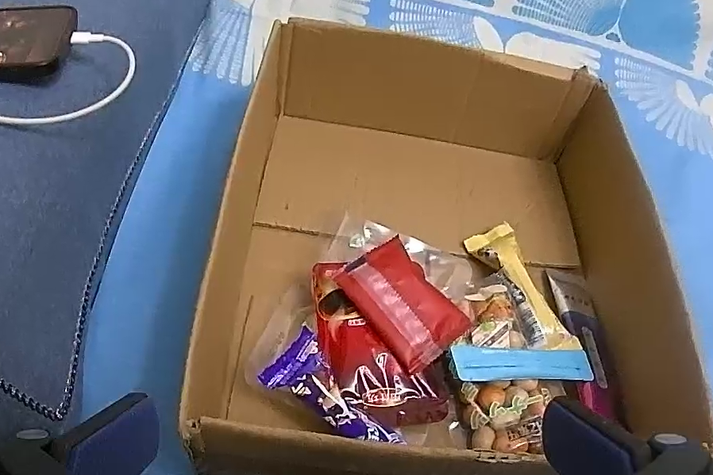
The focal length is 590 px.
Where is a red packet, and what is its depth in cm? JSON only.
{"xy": [399, 311], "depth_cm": 37.1}
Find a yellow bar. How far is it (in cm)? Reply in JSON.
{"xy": [525, 290], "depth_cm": 41.1}
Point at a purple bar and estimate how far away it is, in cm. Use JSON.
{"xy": [320, 390], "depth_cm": 31.1}
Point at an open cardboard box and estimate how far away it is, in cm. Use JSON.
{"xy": [641, 220], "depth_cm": 38.7}
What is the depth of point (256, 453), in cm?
26.1
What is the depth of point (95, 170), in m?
0.380
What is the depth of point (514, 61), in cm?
46.8
